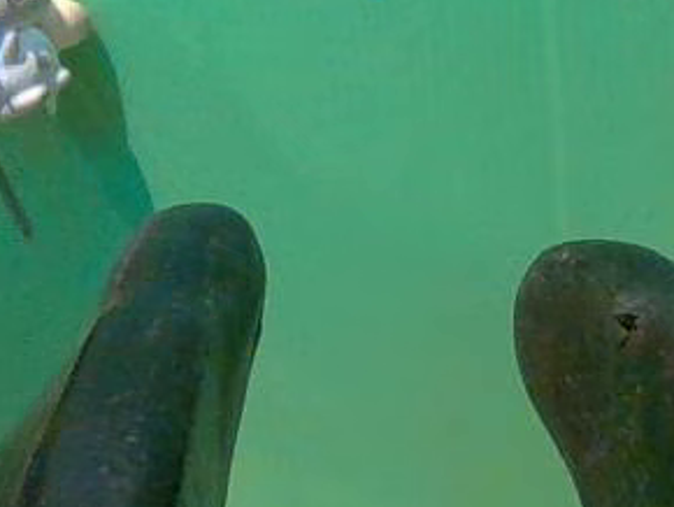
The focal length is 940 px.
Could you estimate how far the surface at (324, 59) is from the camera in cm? Around 20.7 cm
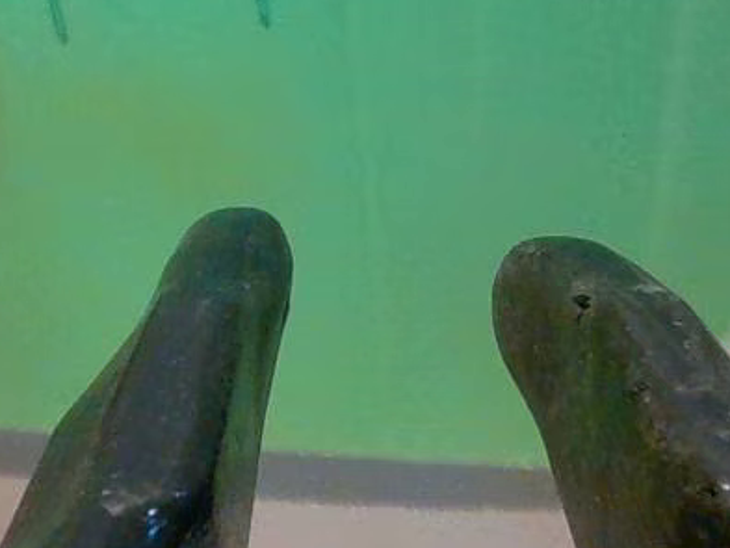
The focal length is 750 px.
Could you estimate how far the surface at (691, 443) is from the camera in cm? Around 6.4 cm
